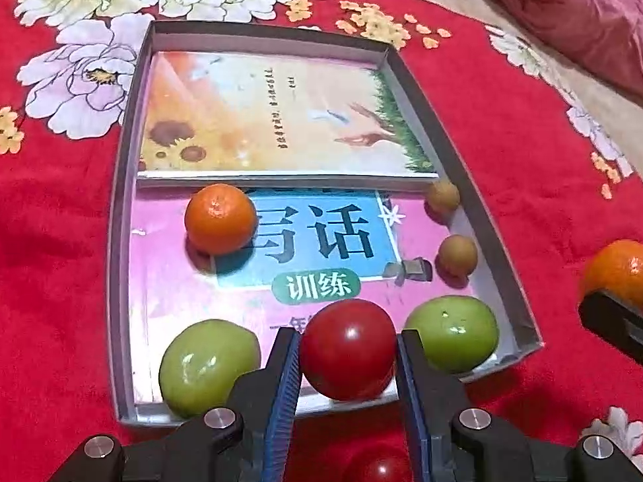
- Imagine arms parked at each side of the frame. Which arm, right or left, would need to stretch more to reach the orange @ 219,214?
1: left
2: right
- 2
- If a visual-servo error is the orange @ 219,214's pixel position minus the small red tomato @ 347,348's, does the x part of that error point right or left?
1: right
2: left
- 2
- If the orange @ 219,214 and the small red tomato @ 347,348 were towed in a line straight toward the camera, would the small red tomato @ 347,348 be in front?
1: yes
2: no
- 1
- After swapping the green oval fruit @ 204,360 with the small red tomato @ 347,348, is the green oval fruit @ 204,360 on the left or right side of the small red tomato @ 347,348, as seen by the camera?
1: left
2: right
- 2
